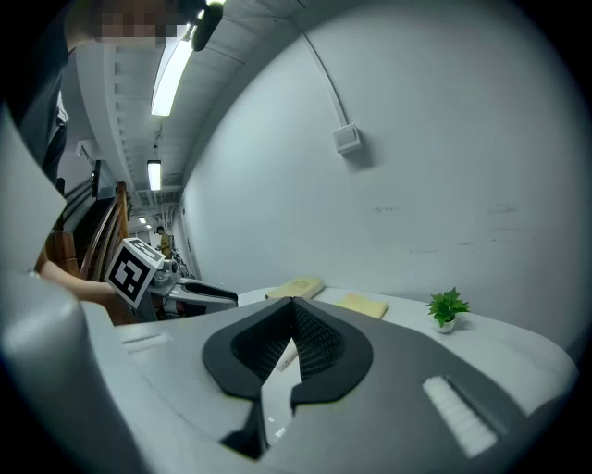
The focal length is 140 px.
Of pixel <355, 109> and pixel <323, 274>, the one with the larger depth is pixel <323, 274>.
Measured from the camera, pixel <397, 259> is forty-two centimetres away.
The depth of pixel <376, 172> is forty-two centimetres.
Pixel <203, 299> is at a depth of sixteen centimetres.
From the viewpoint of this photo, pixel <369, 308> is thirty-nine centimetres away.
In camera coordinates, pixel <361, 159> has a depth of forty-four centimetres.
